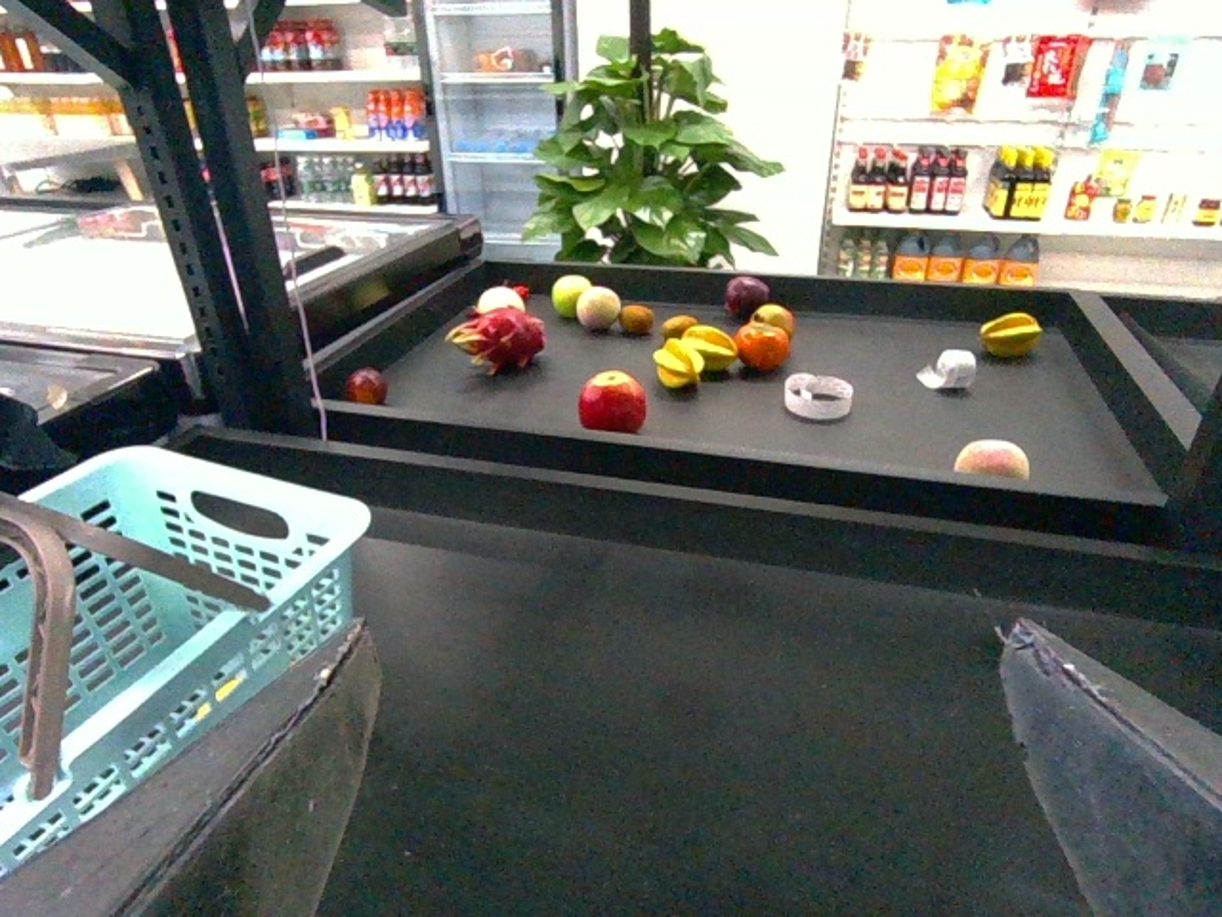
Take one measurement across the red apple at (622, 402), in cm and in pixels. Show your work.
Physical size ~ 9.0 cm
Opposite edges: (579, 402), (646, 402)
Size in the image = 646 - 579 = 67 px
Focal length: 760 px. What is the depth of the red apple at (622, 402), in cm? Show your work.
Distance from the camera = focal length * physical size / size in the image = 760 * 9.0 / 67 = 102.1 cm
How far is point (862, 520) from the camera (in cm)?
74.0
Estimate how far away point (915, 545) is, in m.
0.732
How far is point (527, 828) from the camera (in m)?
0.542
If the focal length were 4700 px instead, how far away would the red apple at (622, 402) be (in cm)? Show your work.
Distance from the camera = focal length * physical size / size in the image = 4700 * 9.0 / 67 = 631.3 cm
